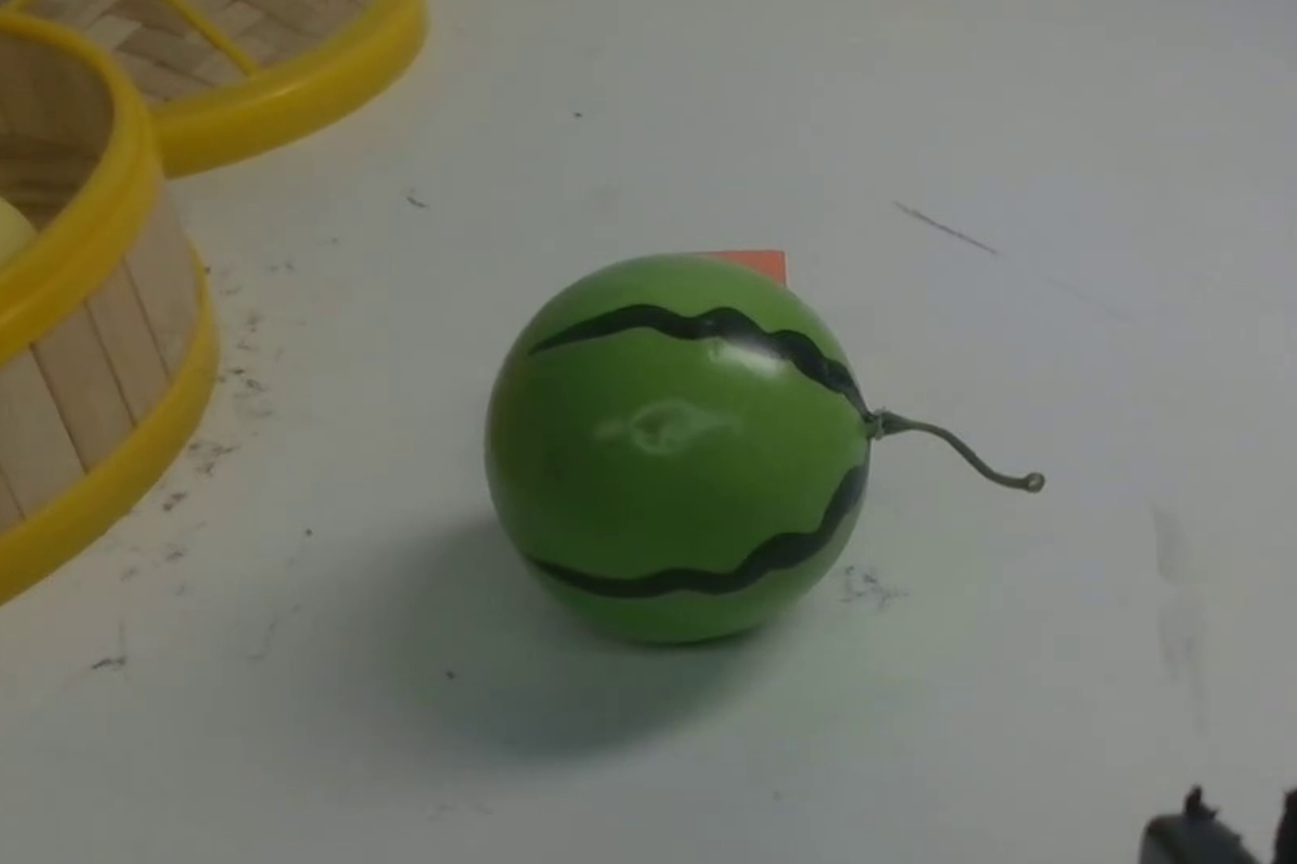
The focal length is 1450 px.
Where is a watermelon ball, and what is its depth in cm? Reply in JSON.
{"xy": [675, 450], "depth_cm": 25.5}
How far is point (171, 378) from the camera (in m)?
0.359
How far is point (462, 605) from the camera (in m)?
0.318
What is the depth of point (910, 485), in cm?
33.8
